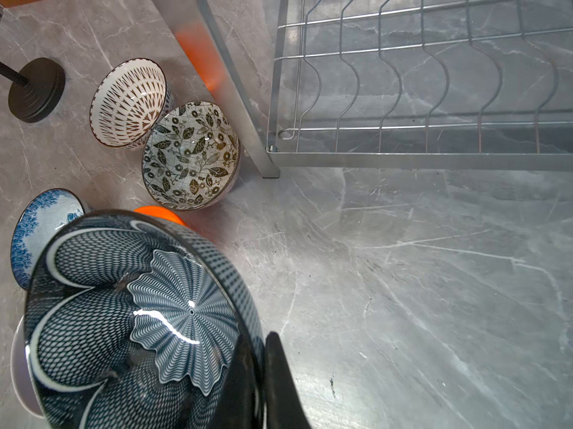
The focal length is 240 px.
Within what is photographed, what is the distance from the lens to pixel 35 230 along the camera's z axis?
0.921 ft

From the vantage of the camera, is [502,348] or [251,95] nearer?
[502,348]

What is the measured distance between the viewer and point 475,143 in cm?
26.1

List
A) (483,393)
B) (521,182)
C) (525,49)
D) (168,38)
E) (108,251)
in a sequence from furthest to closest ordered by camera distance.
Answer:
(168,38) > (525,49) > (521,182) > (483,393) > (108,251)

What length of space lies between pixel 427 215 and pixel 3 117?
701 mm

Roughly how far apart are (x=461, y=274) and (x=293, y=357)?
174mm

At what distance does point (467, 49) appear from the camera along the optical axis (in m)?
0.280

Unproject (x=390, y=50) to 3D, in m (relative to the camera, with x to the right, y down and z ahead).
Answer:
(0.119, -0.179, 0.293)

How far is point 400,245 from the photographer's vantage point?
0.253 metres

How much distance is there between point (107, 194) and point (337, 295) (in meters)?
0.331

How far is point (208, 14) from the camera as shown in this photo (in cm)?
10.7

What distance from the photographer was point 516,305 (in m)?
0.232

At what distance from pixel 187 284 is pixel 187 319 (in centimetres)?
2.0

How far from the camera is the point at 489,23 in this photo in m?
0.281

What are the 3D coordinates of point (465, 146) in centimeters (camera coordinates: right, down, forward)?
(17.6, -6.5, 26.2)

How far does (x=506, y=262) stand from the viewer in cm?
23.8

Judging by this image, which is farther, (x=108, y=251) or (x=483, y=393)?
(x=483, y=393)

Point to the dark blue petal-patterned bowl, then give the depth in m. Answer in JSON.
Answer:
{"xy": [132, 319], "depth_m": 0.130}
